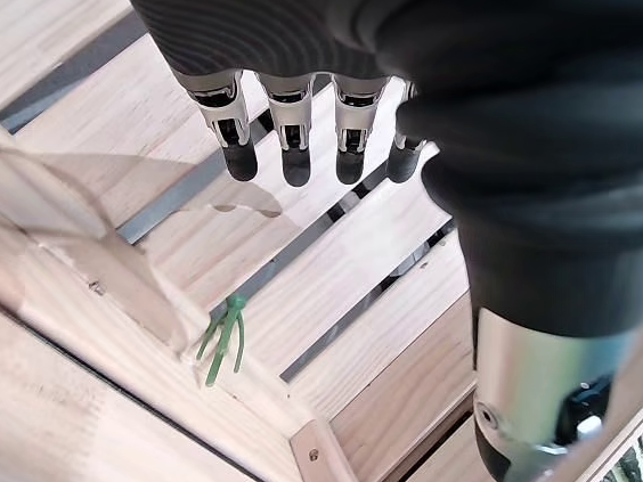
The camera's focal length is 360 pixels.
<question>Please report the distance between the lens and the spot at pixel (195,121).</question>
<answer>19.6 centimetres</answer>
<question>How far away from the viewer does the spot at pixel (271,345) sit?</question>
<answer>24.7 centimetres</answer>
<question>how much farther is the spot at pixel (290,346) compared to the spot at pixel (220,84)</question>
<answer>13.3 centimetres</answer>
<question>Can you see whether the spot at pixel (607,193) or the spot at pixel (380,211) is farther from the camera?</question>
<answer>The spot at pixel (380,211)</answer>
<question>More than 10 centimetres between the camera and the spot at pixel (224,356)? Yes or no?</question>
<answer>Yes</answer>
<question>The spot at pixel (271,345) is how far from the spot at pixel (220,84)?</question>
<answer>17.8 centimetres</answer>
